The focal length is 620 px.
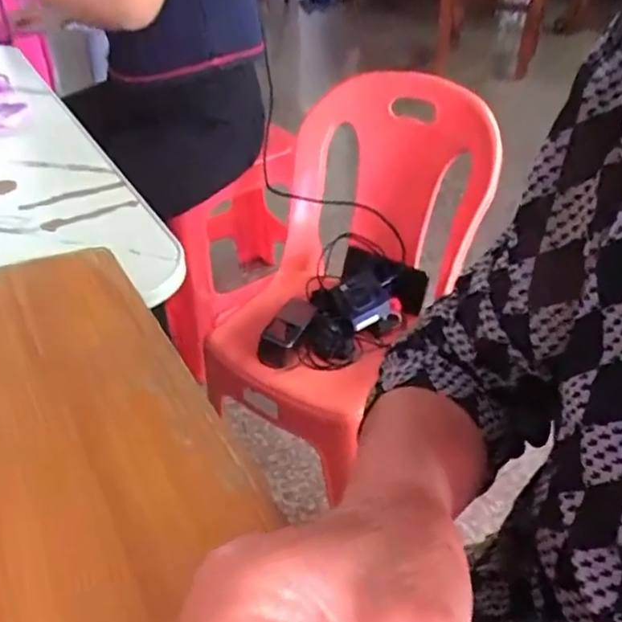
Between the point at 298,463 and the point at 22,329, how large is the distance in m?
0.91

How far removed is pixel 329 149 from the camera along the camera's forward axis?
1.05m

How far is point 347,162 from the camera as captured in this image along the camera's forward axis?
43.29 inches

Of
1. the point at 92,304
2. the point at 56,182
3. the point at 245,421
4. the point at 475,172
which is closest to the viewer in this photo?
the point at 92,304

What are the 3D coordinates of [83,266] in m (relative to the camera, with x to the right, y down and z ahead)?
(-0.156, -0.031, 0.418)

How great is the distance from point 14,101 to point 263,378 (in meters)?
0.51

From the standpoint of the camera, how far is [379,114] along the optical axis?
1.02 meters

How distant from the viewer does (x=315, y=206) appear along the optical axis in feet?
3.52

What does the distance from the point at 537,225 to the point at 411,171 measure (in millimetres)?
794

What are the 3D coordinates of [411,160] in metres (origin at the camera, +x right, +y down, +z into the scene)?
(0.165, -0.249, 1.037)

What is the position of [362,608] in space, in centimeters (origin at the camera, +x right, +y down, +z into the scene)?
(1.2, 6.9, 14.0)

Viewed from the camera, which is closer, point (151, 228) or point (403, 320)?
point (151, 228)

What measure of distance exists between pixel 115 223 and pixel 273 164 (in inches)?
29.46

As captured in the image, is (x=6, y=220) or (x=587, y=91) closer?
(x=587, y=91)

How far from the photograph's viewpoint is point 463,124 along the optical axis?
99.5cm

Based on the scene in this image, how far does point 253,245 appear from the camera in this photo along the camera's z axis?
1.77 meters

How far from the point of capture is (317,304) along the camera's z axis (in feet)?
3.31

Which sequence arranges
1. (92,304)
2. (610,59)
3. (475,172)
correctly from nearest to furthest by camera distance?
(610,59), (92,304), (475,172)

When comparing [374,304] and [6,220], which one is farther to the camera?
[374,304]

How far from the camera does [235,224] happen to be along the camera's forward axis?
1654mm

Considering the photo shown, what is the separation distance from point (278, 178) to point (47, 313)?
0.96 m

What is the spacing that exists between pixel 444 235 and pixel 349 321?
0.697ft

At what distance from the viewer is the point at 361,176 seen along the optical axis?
1.06 metres
